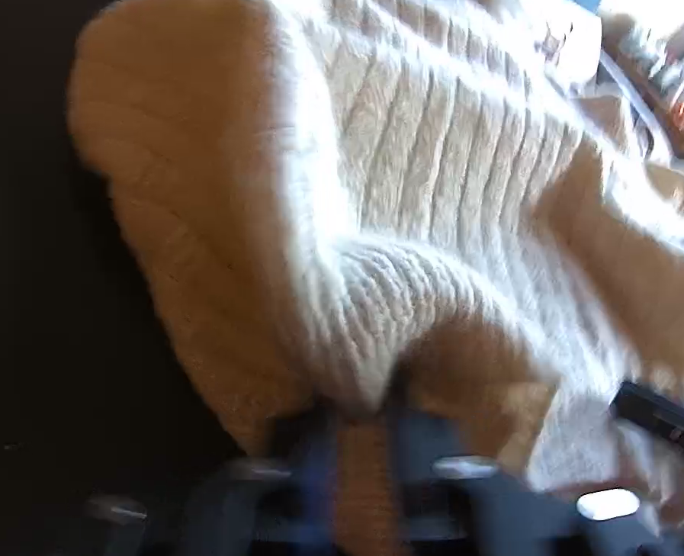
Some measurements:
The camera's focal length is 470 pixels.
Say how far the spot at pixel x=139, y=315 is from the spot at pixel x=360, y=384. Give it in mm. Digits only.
77
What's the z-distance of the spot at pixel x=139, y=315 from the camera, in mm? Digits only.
135
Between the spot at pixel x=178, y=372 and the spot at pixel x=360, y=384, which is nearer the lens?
spot at pixel x=360, y=384
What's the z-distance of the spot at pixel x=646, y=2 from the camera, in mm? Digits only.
1367
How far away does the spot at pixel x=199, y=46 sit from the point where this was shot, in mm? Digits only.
111
